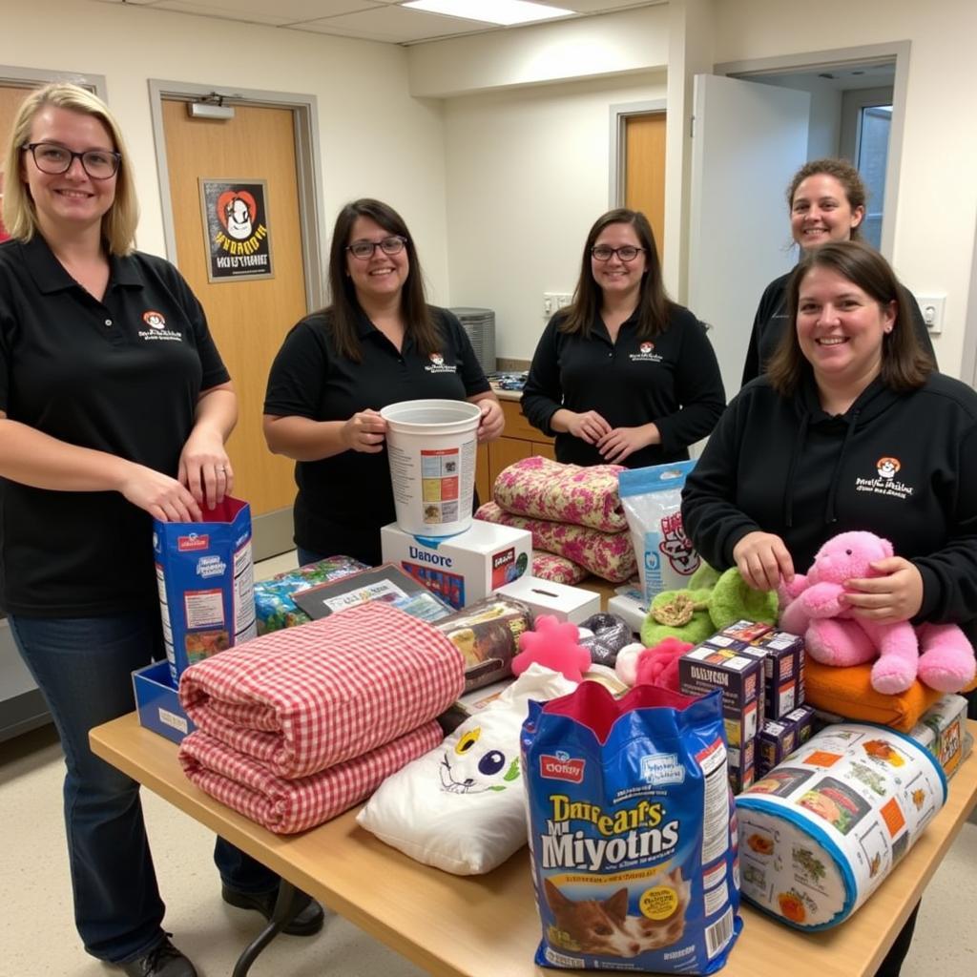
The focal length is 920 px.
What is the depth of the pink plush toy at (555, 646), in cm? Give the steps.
Edges: (512, 661), (590, 661)
Real span ≈ 12.2 cm
Span in the image = 590 − 512 = 78 px
Distance from the camera = focal length × real span ÷ span in the image = 920 × 12.2 ÷ 78 = 143.9 cm
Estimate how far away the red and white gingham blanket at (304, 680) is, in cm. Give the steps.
Edges: (200, 732), (444, 635)
Real span ≈ 34.6 cm
Span in the image = √((444 − 200)² + (732 − 635)²) = 263 px
Distance from the camera = focal length × real span ÷ span in the image = 920 × 34.6 ÷ 263 = 121.0 cm
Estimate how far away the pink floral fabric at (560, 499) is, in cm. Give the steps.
Edges: (493, 485), (620, 501)
Real span ≈ 26.8 cm
Span in the image = √((620 − 493)² + (501 − 485)²) = 128 px
Distance from the camera = focal length × real span ÷ span in the image = 920 × 26.8 ÷ 128 = 192.6 cm
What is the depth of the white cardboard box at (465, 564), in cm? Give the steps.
Edges: (382, 561), (532, 550)
Real span ≈ 28.7 cm
Span in the image = √((532 − 382)² + (561 − 550)²) = 150 px
Distance from the camera = focal length × real span ÷ span in the image = 920 × 28.7 ÷ 150 = 176.0 cm
